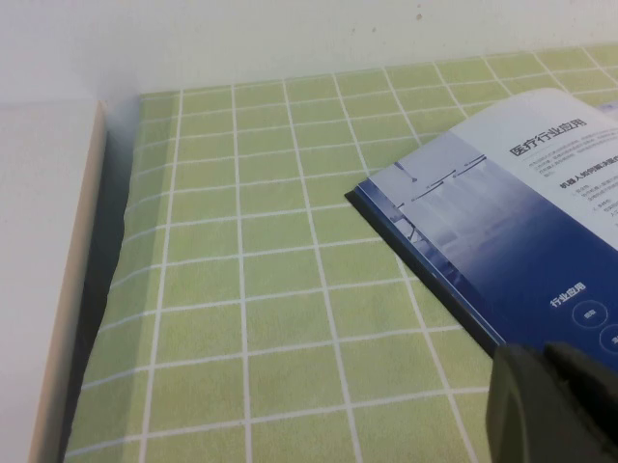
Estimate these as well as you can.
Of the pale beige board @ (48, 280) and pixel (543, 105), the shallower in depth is the pale beige board @ (48, 280).
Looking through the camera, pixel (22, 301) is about 35 cm away.
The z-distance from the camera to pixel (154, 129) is 51 cm.
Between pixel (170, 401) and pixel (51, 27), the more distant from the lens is pixel (51, 27).
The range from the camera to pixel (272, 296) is 34 cm.
